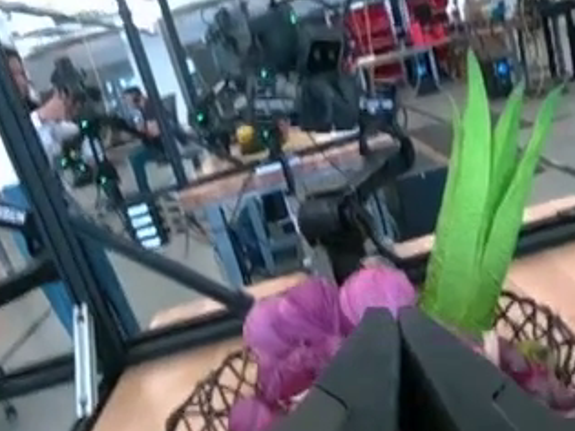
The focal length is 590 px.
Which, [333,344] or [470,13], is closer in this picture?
[333,344]

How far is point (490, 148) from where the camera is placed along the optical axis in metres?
0.483

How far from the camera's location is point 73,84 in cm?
278.3

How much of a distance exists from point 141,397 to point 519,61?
5.323 metres

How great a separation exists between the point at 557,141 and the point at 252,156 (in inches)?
123.38

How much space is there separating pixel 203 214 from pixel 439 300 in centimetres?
183.7

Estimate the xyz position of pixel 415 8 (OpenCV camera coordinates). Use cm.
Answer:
(113.8, -183.0, 520.8)

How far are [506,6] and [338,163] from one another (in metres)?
3.924

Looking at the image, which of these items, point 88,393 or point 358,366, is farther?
point 88,393

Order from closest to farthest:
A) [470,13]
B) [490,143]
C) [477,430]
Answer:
[477,430] < [490,143] < [470,13]

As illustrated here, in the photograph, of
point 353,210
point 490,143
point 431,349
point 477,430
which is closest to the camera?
point 477,430

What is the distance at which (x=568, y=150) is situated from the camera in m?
4.190

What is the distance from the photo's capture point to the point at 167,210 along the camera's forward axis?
2237 millimetres

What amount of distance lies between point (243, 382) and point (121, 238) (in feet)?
1.199

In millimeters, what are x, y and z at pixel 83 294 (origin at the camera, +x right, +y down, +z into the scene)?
(-281, 111, 848)

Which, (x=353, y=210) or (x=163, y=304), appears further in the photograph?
(x=163, y=304)

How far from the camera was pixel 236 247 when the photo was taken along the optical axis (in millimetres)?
2333

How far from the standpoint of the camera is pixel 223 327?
0.864m

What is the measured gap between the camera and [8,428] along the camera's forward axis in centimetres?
270.3

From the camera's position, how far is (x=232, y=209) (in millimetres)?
2335

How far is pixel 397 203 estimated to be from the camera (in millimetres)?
2580

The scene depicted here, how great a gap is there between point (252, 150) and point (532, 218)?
1567 mm

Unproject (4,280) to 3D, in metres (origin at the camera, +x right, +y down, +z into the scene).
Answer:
(-0.440, 0.102, 0.965)
